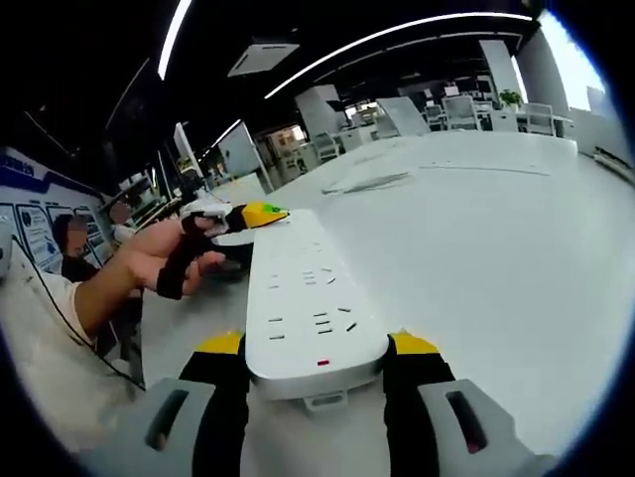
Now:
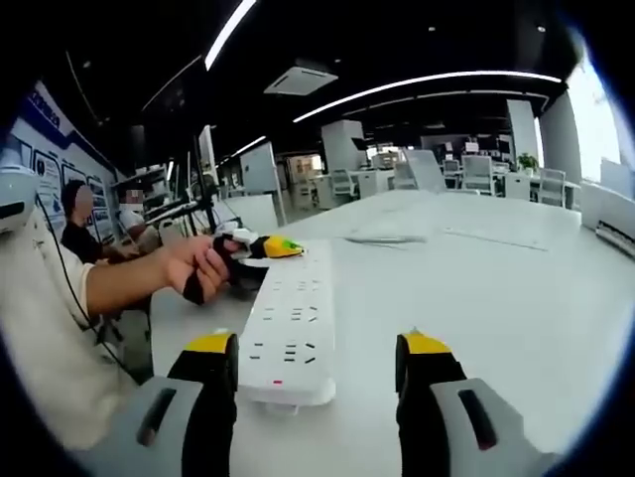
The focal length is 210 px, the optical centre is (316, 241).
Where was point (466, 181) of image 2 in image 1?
[451, 123]
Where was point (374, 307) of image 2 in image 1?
[359, 257]
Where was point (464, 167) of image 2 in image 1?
[447, 110]
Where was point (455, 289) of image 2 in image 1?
[454, 222]
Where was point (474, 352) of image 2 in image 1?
[491, 295]
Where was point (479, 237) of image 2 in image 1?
[472, 167]
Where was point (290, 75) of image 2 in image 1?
[250, 53]
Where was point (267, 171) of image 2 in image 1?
[247, 151]
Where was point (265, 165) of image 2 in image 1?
[244, 146]
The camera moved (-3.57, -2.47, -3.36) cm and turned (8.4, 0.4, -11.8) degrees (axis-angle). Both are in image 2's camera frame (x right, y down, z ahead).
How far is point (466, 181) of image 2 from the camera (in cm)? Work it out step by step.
Match in image 1: (451, 123)
Lens distortion: too large to triangulate
Estimated depth ≈ 221.4 cm
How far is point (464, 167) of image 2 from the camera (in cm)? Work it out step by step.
Match in image 1: (447, 110)
Lens distortion: too large to triangulate
Estimated depth ≈ 220.2 cm
